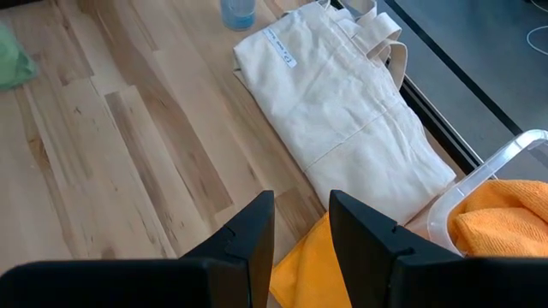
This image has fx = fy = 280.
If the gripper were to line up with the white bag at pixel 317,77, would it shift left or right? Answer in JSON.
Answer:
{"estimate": "right"}
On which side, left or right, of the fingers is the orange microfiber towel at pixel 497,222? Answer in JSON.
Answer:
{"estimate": "right"}
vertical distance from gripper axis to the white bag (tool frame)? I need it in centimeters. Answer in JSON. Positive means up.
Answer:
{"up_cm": 2}
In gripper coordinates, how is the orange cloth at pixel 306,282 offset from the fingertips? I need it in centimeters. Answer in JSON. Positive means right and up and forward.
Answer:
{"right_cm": 2, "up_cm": -19, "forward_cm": 15}
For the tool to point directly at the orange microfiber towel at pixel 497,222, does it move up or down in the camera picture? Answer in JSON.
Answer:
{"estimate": "down"}
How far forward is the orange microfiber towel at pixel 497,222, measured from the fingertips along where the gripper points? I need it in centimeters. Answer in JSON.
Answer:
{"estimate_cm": 12}
